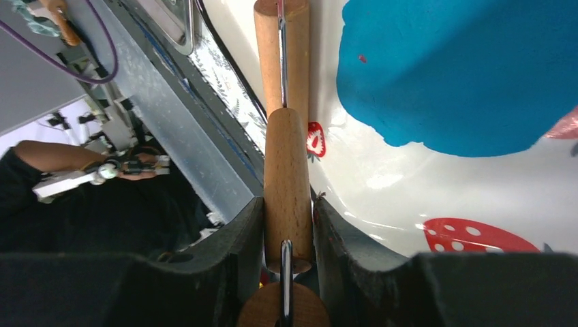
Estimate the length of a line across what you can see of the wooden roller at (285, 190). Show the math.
Physical span ≈ 2.2 cm
Edges: (264, 191), (309, 190)
Span in pixels = √((309 - 264)² + (191 - 190)²) = 45 px
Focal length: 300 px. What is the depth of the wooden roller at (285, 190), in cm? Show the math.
Depth = focal length · physical span / span in pixels = 300 · 2.2 / 45 = 14.7 cm
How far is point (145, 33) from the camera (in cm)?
38.7
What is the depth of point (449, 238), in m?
0.195
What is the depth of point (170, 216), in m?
0.956
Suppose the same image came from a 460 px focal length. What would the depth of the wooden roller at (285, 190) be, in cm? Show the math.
Depth = focal length · physical span / span in pixels = 460 · 2.2 / 45 = 22.5 cm
